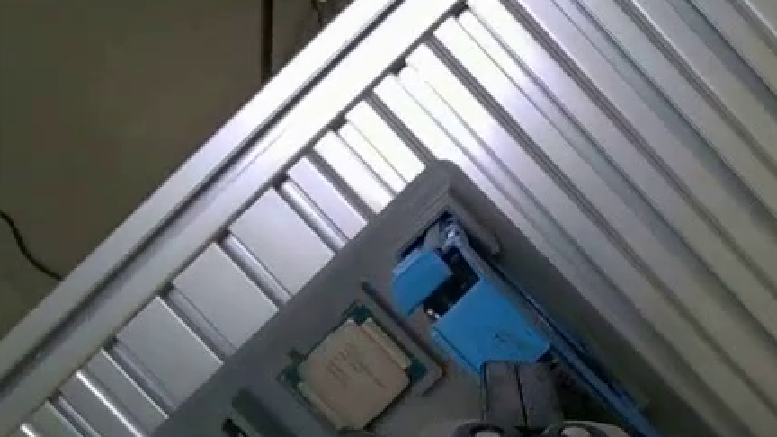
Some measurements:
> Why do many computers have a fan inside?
A fan moves air through the computer to carry heat away from its parts.
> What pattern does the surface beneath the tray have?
long parallel grooves
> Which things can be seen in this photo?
processor chip, blue part, grey tray, metal surface
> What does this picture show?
A grey tray holding a square computer chip and a blue object rests on a grooved metal surface.
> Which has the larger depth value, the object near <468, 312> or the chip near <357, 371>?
The chip.
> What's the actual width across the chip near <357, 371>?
Approximately 48 mm.
